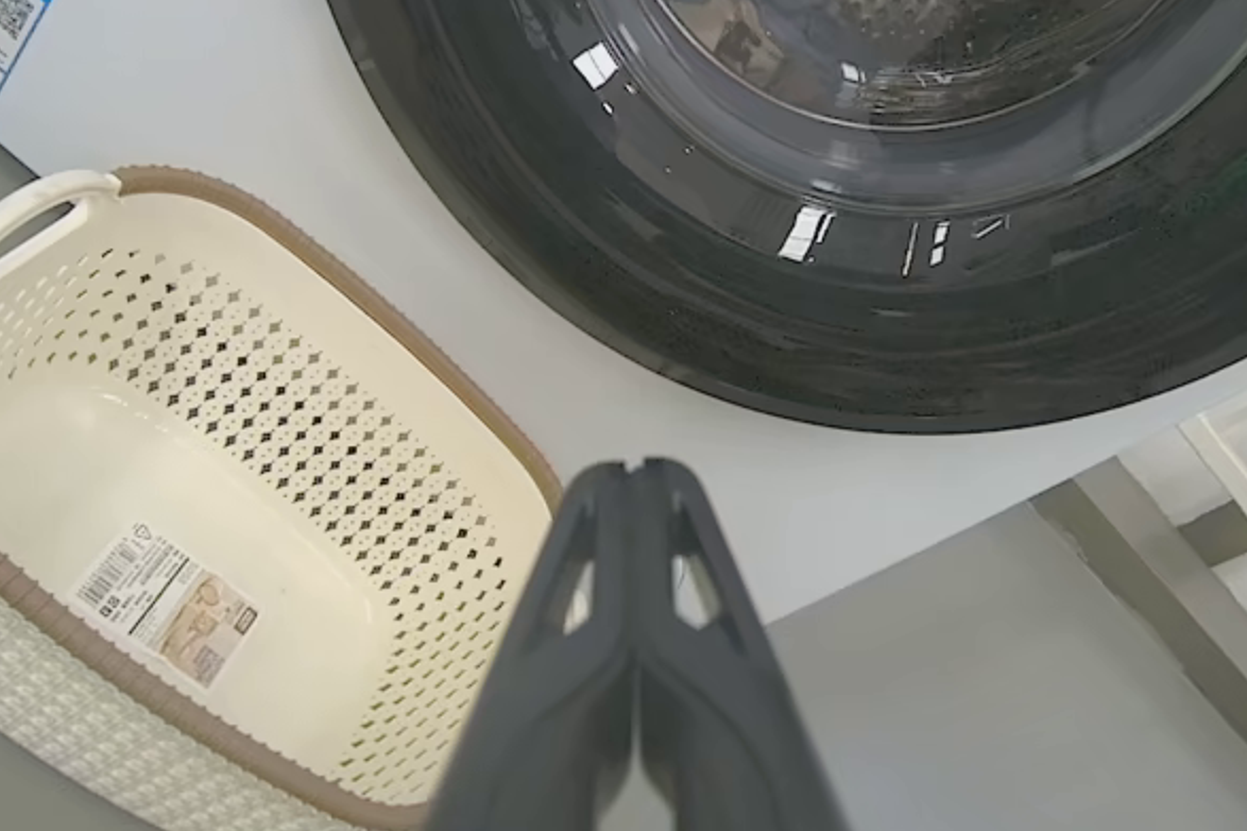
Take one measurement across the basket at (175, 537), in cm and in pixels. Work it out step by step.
Real span ≈ 23.4 cm
Endpoints: (33, 752), (353, 272)
Span in pixels = √((353 − 33)² + (752 − 272)²) = 577 px
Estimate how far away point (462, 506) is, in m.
0.541
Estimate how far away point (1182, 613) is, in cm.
156.2
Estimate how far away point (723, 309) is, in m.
0.448
